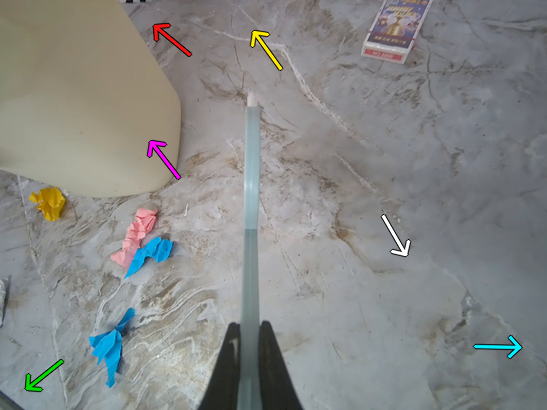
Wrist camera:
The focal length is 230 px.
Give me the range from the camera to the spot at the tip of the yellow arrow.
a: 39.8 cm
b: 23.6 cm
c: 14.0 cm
a

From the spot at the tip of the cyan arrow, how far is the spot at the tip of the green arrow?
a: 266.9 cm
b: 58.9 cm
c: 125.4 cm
b

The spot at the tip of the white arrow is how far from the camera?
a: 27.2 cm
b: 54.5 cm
a

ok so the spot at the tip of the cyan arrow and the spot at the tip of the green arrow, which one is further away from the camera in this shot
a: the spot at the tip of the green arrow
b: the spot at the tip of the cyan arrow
a

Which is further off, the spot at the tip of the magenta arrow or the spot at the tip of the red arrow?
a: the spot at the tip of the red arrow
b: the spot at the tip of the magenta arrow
a

